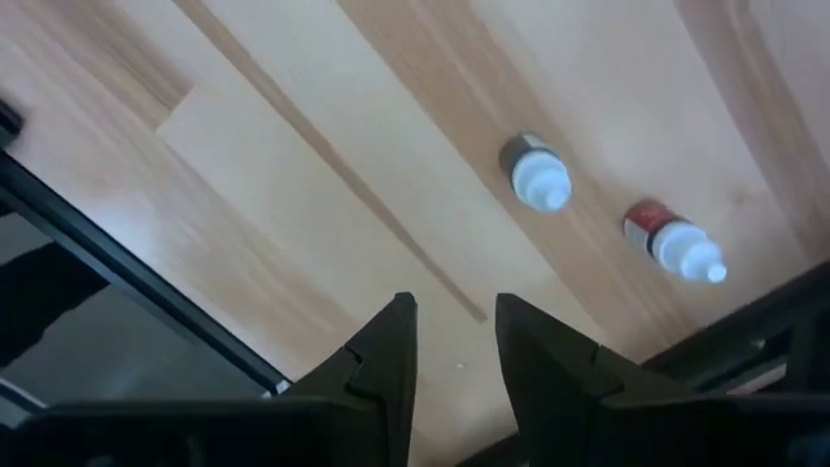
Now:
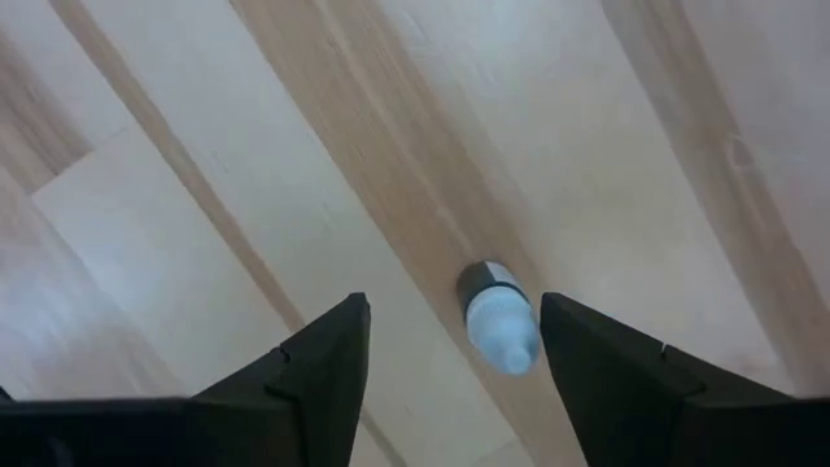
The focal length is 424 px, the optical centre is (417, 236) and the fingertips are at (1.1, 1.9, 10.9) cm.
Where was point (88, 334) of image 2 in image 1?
[219, 234]
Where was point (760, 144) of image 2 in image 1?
out of view
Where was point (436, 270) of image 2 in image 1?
[481, 148]
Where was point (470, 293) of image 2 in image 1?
[512, 160]
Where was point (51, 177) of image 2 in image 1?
[167, 113]
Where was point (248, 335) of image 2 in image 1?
[338, 218]
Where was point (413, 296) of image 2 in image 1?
[464, 171]
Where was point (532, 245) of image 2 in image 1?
[560, 117]
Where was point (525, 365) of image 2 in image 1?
[561, 201]
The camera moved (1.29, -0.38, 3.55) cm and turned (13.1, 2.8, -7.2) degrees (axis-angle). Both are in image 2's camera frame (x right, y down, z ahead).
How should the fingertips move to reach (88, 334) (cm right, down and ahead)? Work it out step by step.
Same point in image 1: (219, 234)
Lens distortion: small
Corrected for the turn = (219, 234) rotated by (-13.1, -2.8, 7.2) degrees = (185, 306)
Parallax in x = 185 − 88 = 97 px
Pixels from centre = 185 − 417 = -232 px
Depth = (focal length × move right − pixels from centre × move ahead) / parallax = (424 × 1.29 − (-232) × 3.55) / 97 = (546.96 − (-823.6)) / 97 = 1370.56 / 97 = 14.1 cm
Right of the camera ≈ -11.1 cm
Down from the camera ≈ 3.3 cm
Offset = (right, down, depth) − fingertips = (-11.1, 3.3, 14.1) − (1.1, 1.9, 10.9) = (-12.2, 1.4, 3.2) cm
Between the fingers? no
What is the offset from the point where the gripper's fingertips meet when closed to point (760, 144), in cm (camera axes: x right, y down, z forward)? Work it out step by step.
Same point in image 1: out of view, so can't triangulate
Estimated depth ≈ 12.6 cm
Right of the camera = (x − centre x) × depth / focal length = (760 − 417) × 12.6 / 424 = 10.2 cm
Down from the camera = (y − centre y) × depth / focal length = (144 − 236) × 12.6 / 424 = -2.7 cm
Offset = (right, down, depth) − fingertips = (10.2, -2.7, 12.6) − (1.1, 1.9, 10.9) = (9.1, -4.6, 1.7) cm
Between the fingers? no
